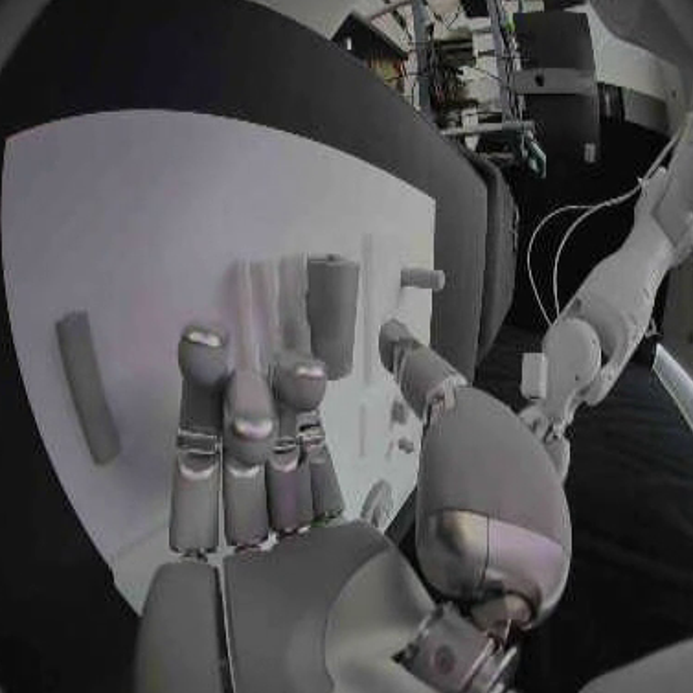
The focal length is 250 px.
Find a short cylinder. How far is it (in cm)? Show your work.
Location: (333, 313)
Edges: (307, 318), (355, 318)
Size in the image = 355 − 307 = 48 px
Physical size ≈ 2.9 cm
Depth = focal length × physical size ÷ size in the image = 250 × 2.9 ÷ 48 = 15.1 cm
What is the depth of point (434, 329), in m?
0.348
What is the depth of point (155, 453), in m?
0.100
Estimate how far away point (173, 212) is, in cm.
8.6
